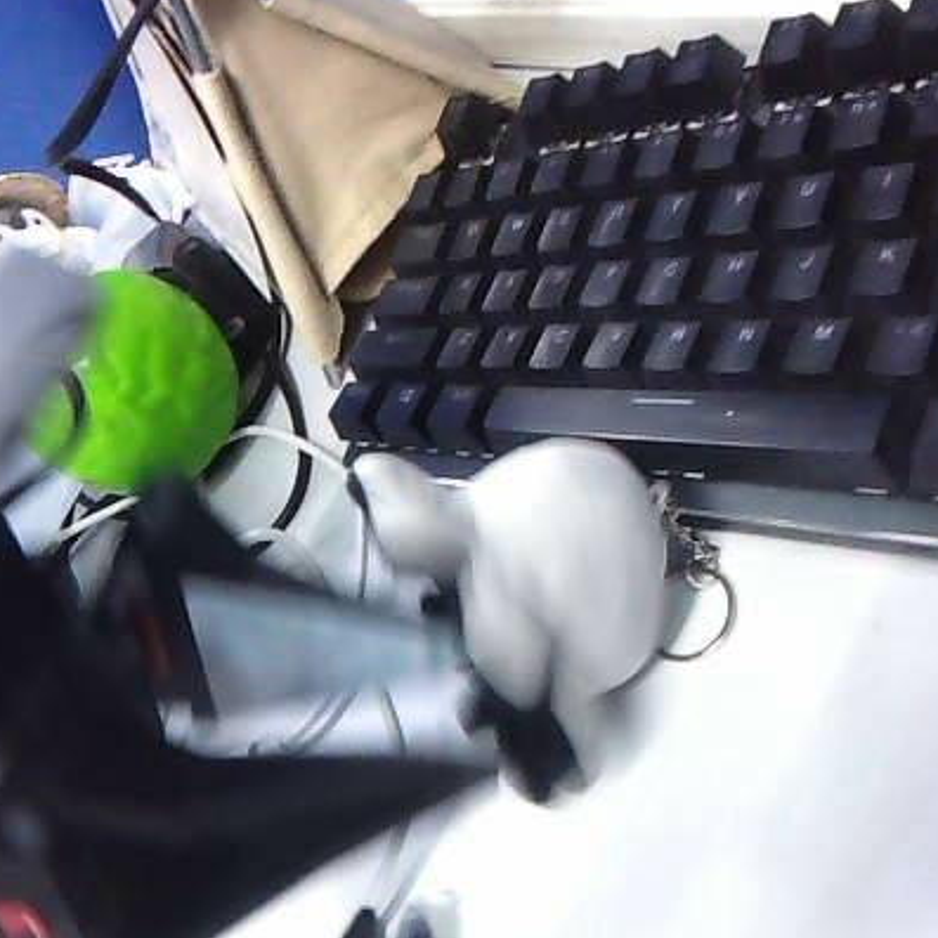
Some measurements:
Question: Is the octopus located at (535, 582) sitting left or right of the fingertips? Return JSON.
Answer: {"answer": "right"}

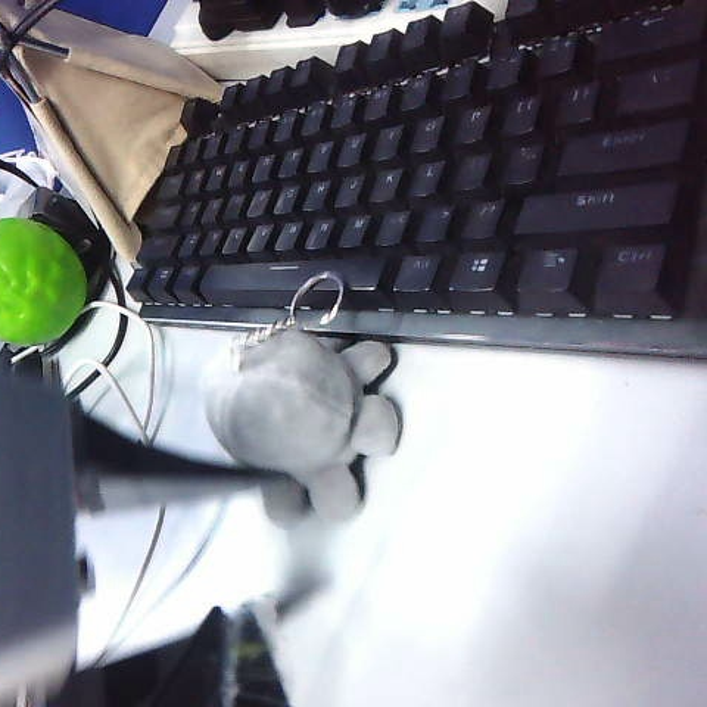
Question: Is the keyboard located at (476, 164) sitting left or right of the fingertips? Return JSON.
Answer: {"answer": "right"}

